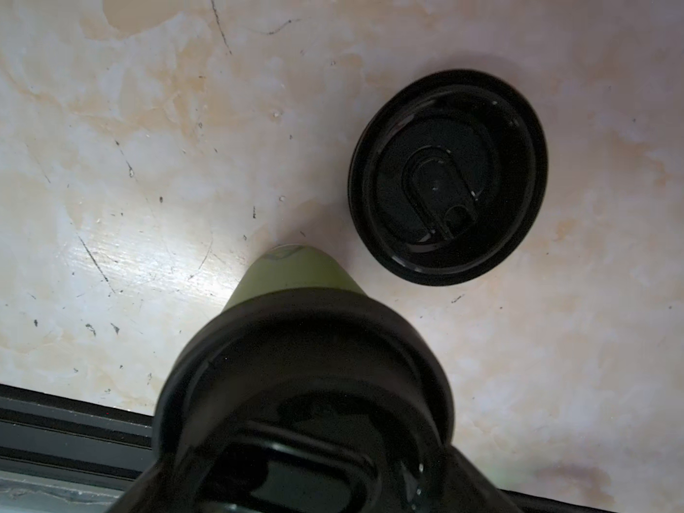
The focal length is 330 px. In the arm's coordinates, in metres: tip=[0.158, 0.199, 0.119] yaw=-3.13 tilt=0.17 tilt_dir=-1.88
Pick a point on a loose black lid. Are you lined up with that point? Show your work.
Loose black lid: pixel (447, 177)
Spot straight below the gripper: (313, 468)
Gap right in the image ≈ 0.074 m
Gap up in the image ≈ 0.075 m
Image right, in the arm's axes = (cos(yaw), sin(yaw)) = (cos(-3.13), sin(-3.13)) = (-1.000, -0.012)
Image up, in the arm's axes = (-sin(yaw), cos(yaw)) = (0.012, -1.000)
Move = gap right × image right + gap up × image up = 0.074 × (-1.000, -0.012) + 0.075 × (0.012, -1.000) = (-0.073, -0.076) m
New position = tip + move = (0.158, 0.199) + (-0.073, -0.076) = (0.085, 0.123) m
Distance to move = √((-0.073)² + (-0.076)²) = 0.105 m
Lined up (within 0.02 m)? 0.105 ≥ 0.02, so no
